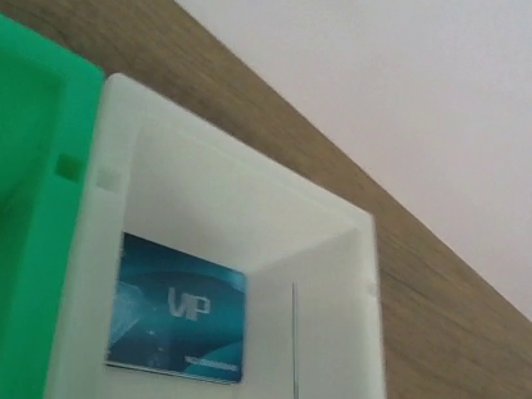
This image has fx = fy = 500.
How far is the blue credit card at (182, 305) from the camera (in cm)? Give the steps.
True span ≈ 5.3 cm
Endpoints: (173, 373), (190, 255)
Apparent span = √((190 − 173)² + (373 − 255)²) = 119 px
Depth = focal length × true span ÷ apparent span = 500 × 5.3 ÷ 119 = 22.3 cm
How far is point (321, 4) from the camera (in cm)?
28.1
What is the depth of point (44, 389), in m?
0.106
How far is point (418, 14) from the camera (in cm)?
27.7
